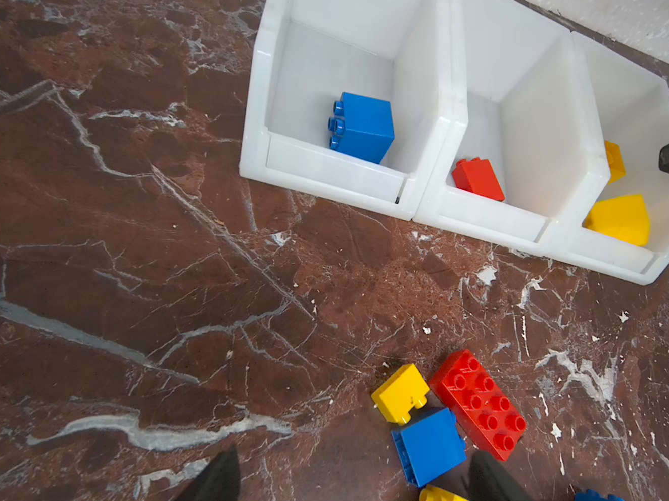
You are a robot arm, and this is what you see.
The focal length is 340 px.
If someone at the camera is told to take the leftmost of the two, which do they pick, the red lego @ (493, 424) or the blue brick @ (360, 125)? Return JSON.
Answer: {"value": "the blue brick"}
Would nudging the red lego @ (493, 424) a little to the right in the camera's view make the gap between the red lego @ (493, 424) and the gripper larger or smaller? Return JSON.
Answer: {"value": "larger"}
